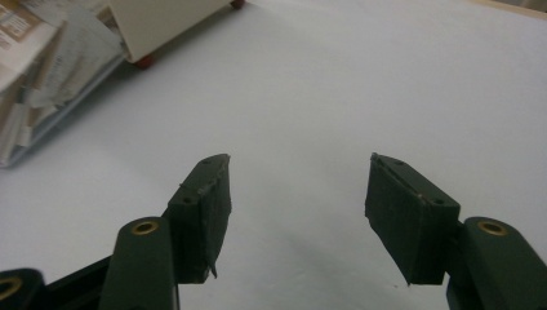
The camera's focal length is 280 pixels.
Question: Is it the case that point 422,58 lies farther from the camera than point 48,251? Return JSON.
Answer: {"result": true}

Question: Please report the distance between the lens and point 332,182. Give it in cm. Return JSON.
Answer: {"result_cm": 16.6}

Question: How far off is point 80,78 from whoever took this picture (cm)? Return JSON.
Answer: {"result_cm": 18.0}

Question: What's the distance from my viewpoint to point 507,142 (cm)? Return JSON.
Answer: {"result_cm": 18.7}

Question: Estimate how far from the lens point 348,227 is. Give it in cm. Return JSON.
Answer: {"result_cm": 15.0}

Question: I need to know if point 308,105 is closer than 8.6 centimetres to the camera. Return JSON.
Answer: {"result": false}

